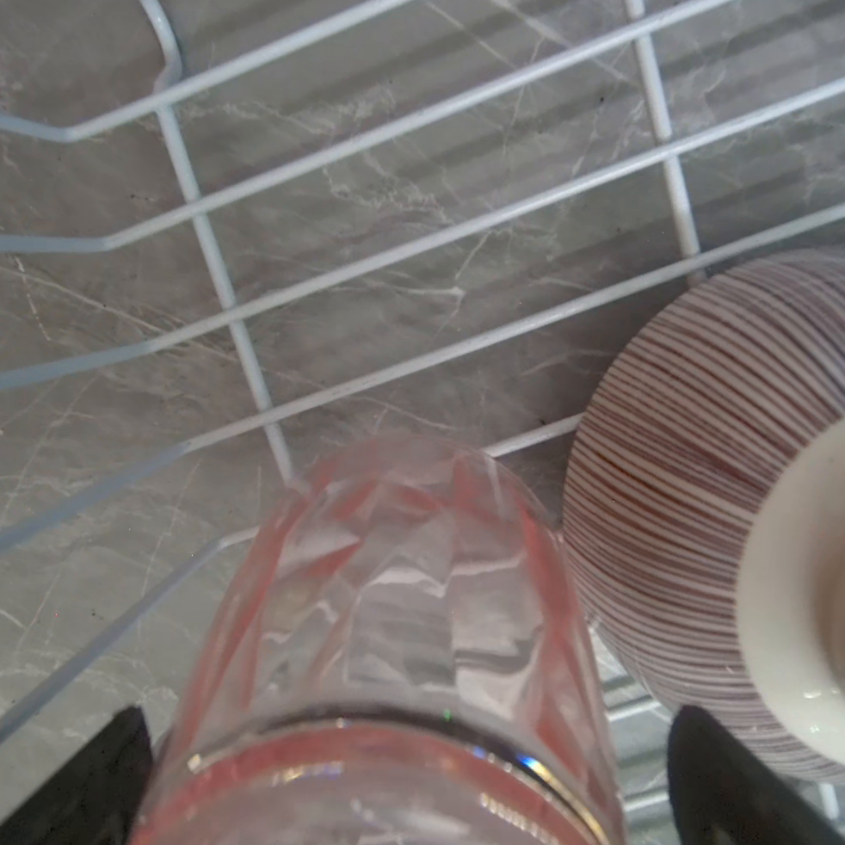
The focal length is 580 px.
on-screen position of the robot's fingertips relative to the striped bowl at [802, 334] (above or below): Below
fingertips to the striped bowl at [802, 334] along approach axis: 4.0 centimeters
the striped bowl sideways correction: 7.4 centimeters to the right
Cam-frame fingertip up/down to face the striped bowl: Up
